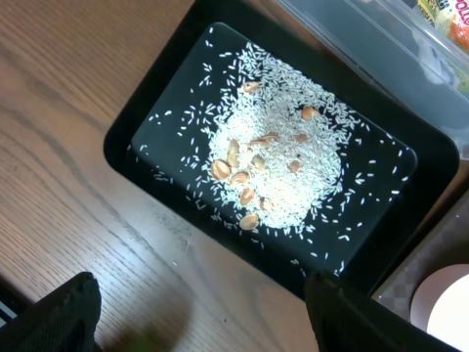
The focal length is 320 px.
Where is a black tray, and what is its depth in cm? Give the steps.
Pixel: (382, 242)
Endpoints: (223, 244), (343, 66)
Size in pixels = sqrt((343 - 223)^2 + (244 - 66)^2) = 215 px
Real size: about 20.0 cm
Depth = focal length * real size / size in pixels = 320 * 20.0 / 215 = 29.8 cm
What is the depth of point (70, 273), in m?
0.33
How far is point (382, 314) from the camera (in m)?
0.06
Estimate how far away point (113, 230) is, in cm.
32.8
